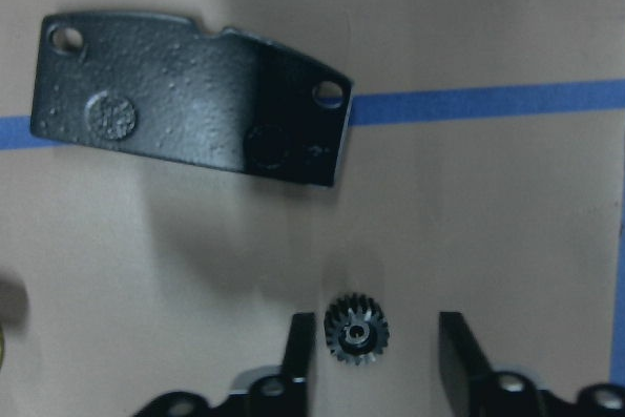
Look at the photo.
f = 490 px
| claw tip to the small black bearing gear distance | 0.01 metres |
